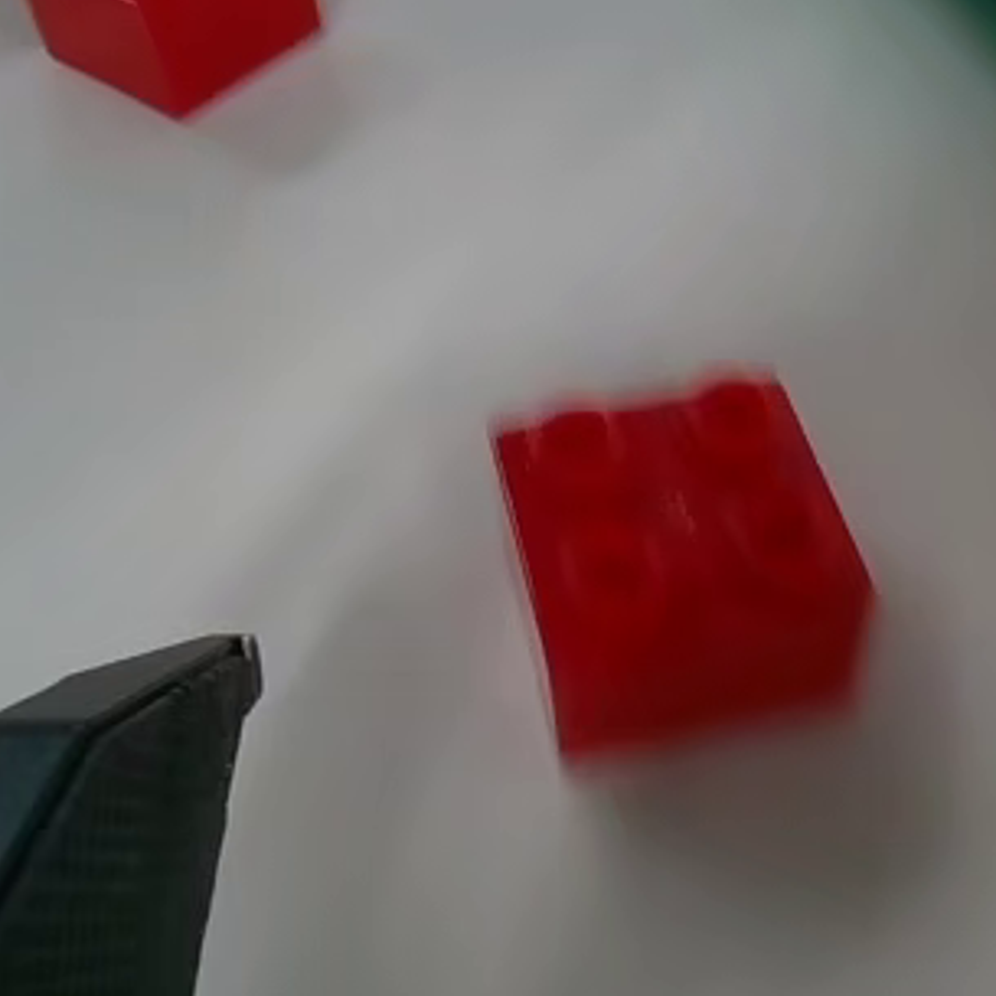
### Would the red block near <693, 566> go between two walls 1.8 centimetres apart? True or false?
False

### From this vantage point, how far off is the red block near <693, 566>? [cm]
12.1 centimetres

